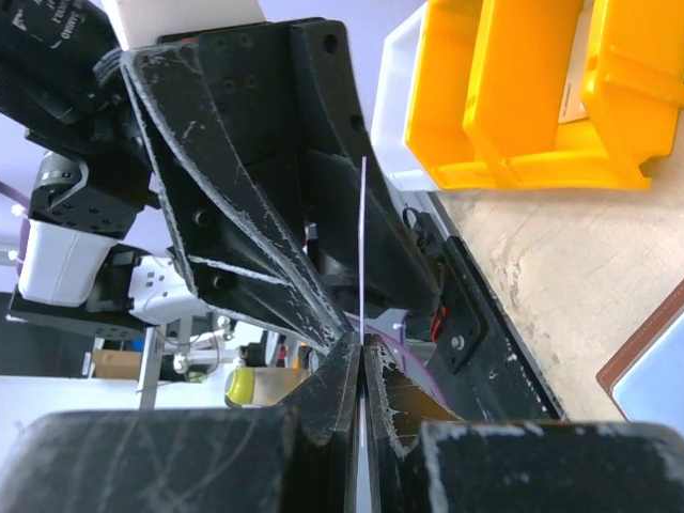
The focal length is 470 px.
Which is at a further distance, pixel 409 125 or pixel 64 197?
pixel 409 125

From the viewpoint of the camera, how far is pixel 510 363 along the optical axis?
14.92 inches

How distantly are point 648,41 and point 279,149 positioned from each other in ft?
0.68

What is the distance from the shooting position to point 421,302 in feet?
0.57

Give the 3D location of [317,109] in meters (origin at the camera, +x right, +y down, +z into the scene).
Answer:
(-0.009, -0.057, 0.183)

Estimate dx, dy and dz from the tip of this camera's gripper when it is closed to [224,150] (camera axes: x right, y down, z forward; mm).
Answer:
(-46, -64, 12)

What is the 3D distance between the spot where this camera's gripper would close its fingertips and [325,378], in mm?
52

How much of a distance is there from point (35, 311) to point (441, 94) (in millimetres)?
439

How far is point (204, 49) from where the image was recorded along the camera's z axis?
167 millimetres

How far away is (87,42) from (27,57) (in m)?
0.02

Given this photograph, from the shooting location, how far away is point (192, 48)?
0.509ft

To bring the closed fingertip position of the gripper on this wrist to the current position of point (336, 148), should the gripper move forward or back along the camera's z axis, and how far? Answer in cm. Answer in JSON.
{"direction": "forward", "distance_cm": 3.5}

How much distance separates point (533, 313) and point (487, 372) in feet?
0.25

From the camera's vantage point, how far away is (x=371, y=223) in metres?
0.18

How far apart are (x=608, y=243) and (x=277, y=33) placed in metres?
0.25

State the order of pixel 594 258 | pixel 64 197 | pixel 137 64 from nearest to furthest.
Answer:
1. pixel 137 64
2. pixel 64 197
3. pixel 594 258

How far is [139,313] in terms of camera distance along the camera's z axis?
48.0 centimetres

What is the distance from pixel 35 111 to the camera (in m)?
0.22

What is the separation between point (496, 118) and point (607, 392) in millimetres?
204

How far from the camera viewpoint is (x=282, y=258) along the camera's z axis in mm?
158

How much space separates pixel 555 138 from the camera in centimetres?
35.4

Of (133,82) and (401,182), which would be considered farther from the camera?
(401,182)

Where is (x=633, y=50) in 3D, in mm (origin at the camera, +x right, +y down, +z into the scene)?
(154, -109, 236)

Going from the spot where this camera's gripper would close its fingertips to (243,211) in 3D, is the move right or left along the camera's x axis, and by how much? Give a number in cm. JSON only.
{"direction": "left", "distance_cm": 4.0}

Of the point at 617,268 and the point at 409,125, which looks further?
the point at 409,125

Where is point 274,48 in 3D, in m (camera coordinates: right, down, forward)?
(-0.026, -0.080, 0.180)

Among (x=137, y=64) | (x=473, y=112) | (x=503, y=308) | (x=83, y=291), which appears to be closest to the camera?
(x=137, y=64)
